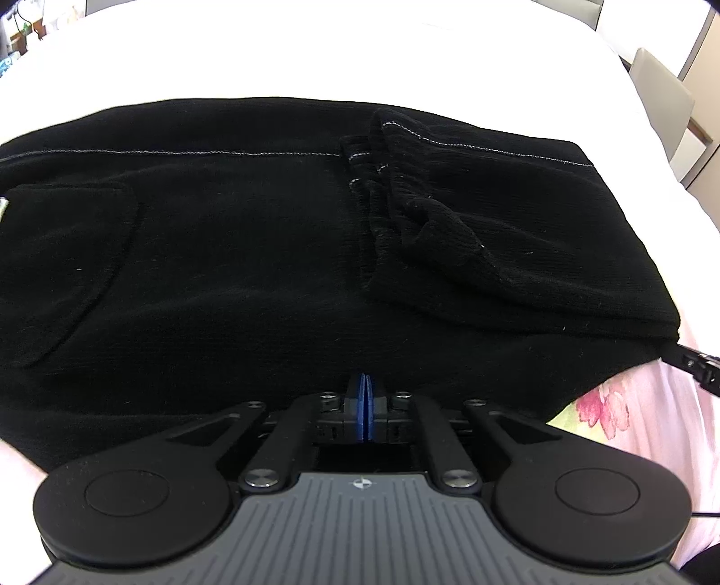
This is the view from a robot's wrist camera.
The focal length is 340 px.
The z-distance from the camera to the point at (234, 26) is 43.3 centimetres.
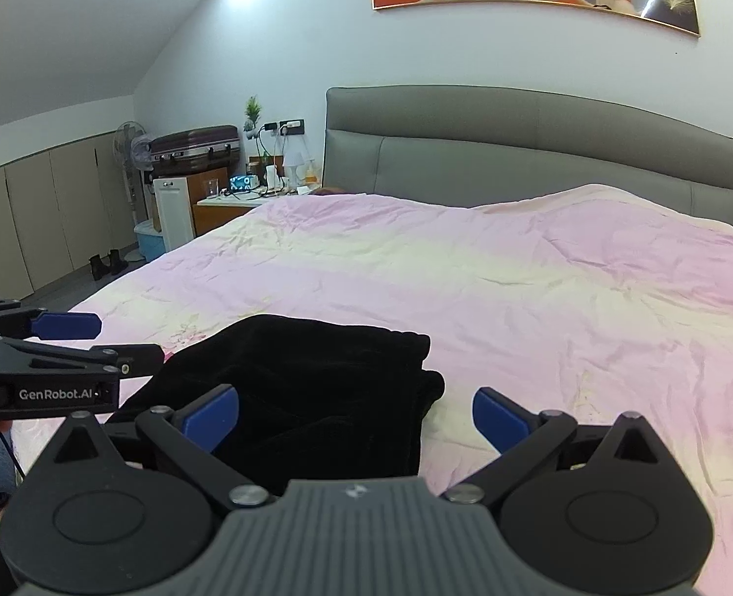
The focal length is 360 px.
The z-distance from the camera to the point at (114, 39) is 154.1 centimetres.
